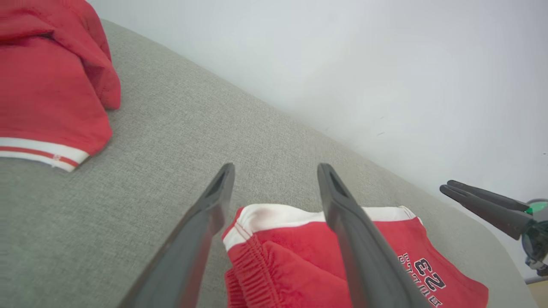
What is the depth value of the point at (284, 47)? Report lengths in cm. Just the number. 42.0
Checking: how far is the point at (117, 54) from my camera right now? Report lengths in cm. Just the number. 25.4
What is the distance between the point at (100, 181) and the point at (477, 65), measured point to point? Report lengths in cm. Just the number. 59.5
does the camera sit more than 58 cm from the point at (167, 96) No
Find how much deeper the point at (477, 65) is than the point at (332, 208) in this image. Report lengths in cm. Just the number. 30.5
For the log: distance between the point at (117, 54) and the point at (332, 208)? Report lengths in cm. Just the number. 30.9
